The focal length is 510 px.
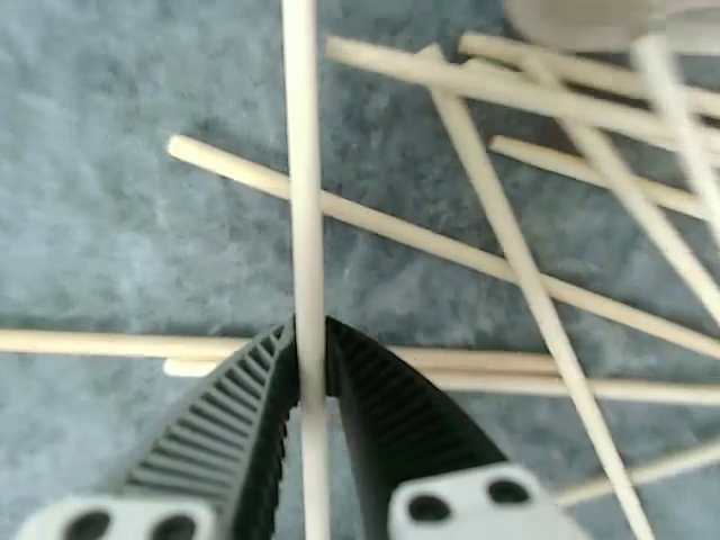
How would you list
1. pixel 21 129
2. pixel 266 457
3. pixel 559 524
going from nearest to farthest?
pixel 559 524
pixel 266 457
pixel 21 129

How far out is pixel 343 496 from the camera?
0.167 metres

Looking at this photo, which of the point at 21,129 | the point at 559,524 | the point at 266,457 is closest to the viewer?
the point at 559,524

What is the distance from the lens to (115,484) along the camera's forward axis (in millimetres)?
80

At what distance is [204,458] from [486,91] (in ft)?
0.325

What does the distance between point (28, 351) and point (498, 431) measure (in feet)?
0.461

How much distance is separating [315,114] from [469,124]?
1.72 inches

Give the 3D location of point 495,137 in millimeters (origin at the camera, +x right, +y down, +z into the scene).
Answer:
(34, -34, 126)

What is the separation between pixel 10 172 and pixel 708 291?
0.614 ft

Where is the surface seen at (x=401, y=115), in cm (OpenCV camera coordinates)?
(1.0, -3.9, 12.4)

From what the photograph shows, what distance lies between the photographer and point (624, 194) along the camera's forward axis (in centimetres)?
13.1

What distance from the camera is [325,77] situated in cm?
12.1

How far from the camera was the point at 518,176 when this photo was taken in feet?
0.423

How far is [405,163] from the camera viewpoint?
12.8 centimetres

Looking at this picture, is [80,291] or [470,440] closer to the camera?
[470,440]

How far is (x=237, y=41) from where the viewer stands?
11.8 cm

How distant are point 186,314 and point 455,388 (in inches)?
3.17

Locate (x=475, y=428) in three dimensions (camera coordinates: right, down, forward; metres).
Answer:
(0.021, 0.028, 0.092)

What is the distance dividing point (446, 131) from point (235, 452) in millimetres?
87

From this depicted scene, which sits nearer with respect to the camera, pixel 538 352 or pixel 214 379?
pixel 214 379

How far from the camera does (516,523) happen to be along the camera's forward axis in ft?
0.229

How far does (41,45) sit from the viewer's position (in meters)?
0.119
